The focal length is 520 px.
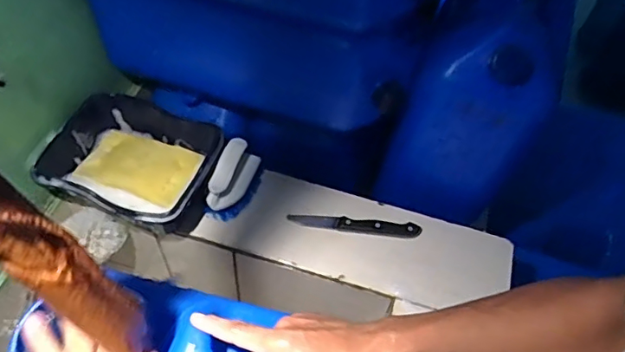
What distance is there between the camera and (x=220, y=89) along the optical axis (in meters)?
0.73

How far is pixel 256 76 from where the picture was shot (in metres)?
0.69

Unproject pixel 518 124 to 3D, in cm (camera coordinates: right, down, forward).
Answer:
(24.9, -6.2, 63.1)

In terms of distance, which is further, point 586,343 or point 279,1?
point 279,1

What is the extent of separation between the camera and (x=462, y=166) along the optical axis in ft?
2.30

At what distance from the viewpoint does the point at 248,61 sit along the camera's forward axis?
26.41 inches

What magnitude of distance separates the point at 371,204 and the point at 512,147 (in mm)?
202

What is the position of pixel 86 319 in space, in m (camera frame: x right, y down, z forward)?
(-0.145, 0.092, 0.334)

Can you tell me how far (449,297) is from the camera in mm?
670

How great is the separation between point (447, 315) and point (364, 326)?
0.233ft

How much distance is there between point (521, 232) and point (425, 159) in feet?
1.88

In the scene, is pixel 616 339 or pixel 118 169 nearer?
pixel 616 339

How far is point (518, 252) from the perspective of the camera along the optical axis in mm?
1015

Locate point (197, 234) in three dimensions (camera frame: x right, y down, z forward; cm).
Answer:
(-15.3, 7.8, 69.6)

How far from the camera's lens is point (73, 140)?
0.70 m

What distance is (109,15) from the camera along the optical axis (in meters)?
0.67

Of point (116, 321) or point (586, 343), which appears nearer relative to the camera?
point (116, 321)

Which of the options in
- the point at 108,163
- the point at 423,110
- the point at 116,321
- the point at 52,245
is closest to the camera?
the point at 52,245

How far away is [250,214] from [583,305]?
42.9cm

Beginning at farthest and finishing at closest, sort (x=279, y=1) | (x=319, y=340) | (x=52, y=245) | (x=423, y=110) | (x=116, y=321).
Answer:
(x=423, y=110) > (x=279, y=1) > (x=319, y=340) > (x=116, y=321) > (x=52, y=245)

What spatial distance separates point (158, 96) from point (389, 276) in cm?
43.8

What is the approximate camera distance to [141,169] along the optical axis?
0.71 meters

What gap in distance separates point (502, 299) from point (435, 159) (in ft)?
0.94
